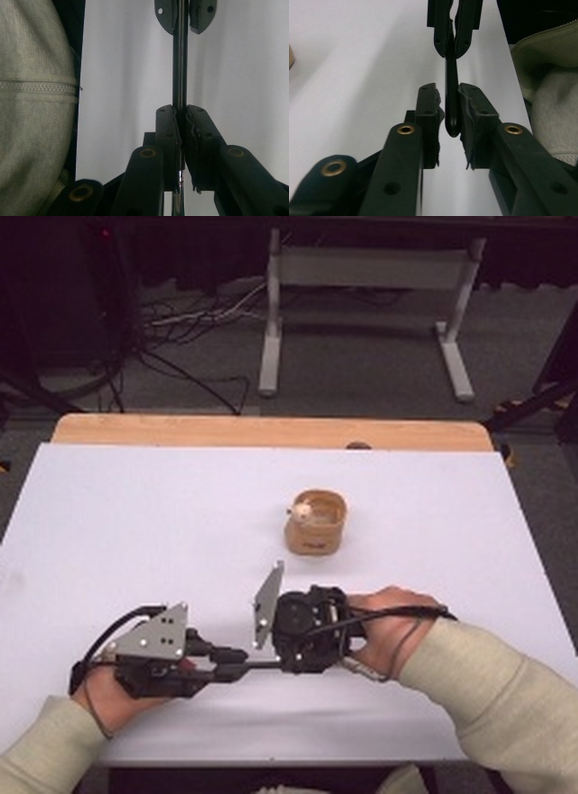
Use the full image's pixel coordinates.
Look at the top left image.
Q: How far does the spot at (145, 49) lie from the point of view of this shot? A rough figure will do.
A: 179mm
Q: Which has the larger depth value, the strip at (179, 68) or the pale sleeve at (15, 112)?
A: the pale sleeve
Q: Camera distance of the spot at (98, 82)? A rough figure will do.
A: 184mm
